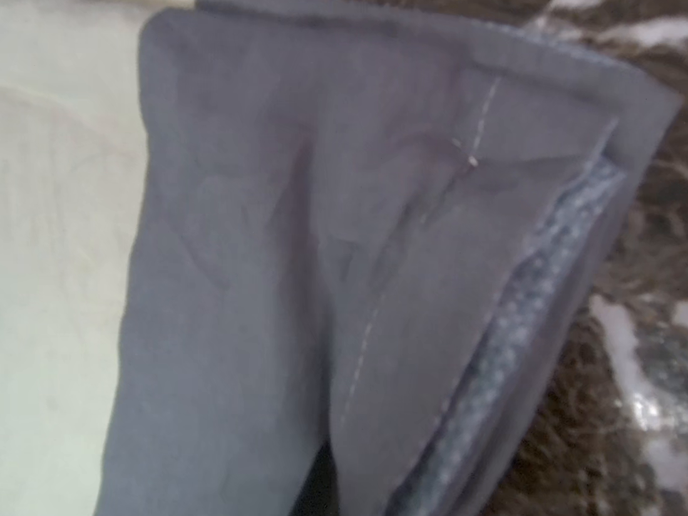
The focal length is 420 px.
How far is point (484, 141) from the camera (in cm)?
8.6
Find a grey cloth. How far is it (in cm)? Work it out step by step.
Pixel: (397, 167)
Edges: (128, 293), (562, 339)
Size in the image = √((562 - 128)² + (339 - 293)²) = 436 px
Physical size ≈ 9.8 cm
Depth = focal length × physical size / size in the image = 420 × 9.8 / 436 = 9.4 cm
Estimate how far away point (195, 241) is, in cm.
9.7
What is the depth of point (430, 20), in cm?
9.3
